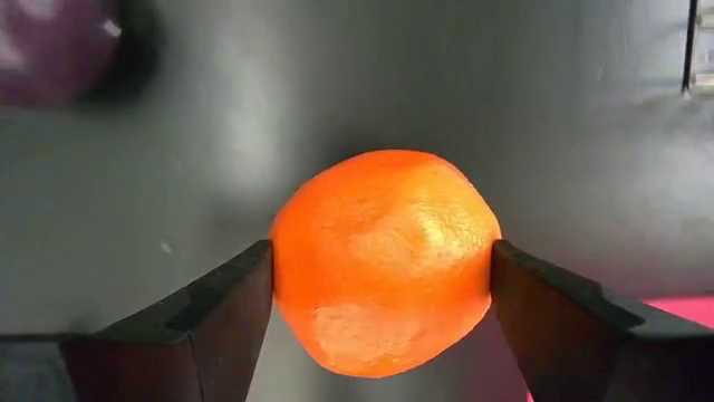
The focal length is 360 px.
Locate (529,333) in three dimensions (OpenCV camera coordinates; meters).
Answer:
(0.040, 0.031, 0.084)

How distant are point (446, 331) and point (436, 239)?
0.025 m

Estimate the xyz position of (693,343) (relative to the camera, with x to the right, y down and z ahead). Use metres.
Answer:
(0.045, 0.019, 0.048)

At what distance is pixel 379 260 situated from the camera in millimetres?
92

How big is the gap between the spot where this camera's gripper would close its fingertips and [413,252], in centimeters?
1.8

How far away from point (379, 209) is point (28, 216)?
0.169 meters

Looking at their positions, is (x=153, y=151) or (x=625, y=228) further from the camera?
(x=625, y=228)

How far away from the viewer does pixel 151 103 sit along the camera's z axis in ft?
0.531

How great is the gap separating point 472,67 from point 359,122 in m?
0.061

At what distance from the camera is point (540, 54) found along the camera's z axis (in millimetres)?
176

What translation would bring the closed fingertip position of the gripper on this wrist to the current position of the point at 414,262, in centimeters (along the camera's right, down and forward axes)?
(0.4, -0.3, -1.7)

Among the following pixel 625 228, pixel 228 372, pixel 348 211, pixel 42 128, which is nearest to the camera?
pixel 228 372

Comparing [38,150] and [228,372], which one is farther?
[38,150]

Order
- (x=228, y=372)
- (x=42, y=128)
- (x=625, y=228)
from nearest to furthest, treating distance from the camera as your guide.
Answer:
1. (x=228, y=372)
2. (x=42, y=128)
3. (x=625, y=228)

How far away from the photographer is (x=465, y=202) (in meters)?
0.102

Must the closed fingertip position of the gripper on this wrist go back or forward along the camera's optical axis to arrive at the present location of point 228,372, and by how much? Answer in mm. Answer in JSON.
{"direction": "back", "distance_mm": 36}

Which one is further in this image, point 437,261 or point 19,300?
point 19,300

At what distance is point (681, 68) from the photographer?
18.4 centimetres

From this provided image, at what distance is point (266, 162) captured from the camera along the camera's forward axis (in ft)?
0.557

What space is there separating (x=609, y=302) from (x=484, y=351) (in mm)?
141

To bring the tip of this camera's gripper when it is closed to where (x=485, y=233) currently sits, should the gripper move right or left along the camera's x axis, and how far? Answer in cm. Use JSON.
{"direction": "right", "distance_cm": 2.6}

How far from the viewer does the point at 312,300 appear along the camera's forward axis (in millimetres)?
94

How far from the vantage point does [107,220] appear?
16.6cm

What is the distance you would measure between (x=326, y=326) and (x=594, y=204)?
6.51 inches

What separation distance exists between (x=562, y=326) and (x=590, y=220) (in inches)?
5.64

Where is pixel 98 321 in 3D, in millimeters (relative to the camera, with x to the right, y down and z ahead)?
(-123, 58, 172)

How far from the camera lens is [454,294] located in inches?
3.72
